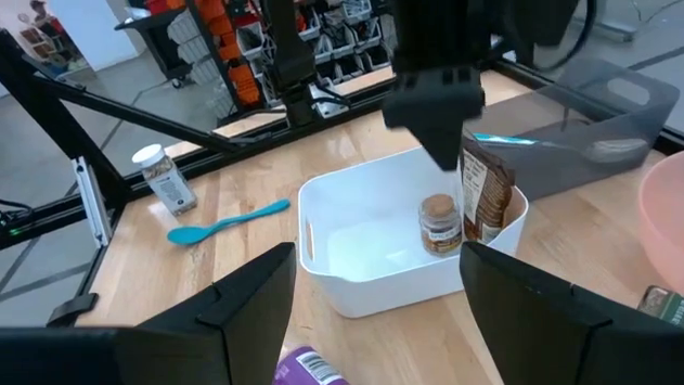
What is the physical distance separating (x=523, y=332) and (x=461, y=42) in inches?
8.22

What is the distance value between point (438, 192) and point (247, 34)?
6.707 feet

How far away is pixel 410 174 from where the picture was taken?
0.398 metres

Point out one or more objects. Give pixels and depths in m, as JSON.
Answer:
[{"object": "small brown-lidded jar", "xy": [439, 225], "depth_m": 0.330}]

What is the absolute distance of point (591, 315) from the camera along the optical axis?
61mm

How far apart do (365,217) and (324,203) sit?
5.6cm

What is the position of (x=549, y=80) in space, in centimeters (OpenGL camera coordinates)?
(32.0, 17.2, -53.6)

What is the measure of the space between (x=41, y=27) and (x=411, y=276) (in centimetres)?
595.9

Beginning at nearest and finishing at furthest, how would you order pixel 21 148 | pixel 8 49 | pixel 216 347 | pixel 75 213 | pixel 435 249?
pixel 216 347
pixel 435 249
pixel 8 49
pixel 75 213
pixel 21 148

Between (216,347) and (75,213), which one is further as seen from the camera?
(75,213)

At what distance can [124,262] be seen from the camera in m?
0.499

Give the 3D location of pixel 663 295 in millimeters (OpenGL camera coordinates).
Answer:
(220, -71, -236)

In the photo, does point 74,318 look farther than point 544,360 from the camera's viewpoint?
Yes

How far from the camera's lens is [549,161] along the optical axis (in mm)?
353

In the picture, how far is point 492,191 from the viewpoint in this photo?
280mm

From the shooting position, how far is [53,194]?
264.5 centimetres

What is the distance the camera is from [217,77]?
257.4 cm

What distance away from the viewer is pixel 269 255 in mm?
93
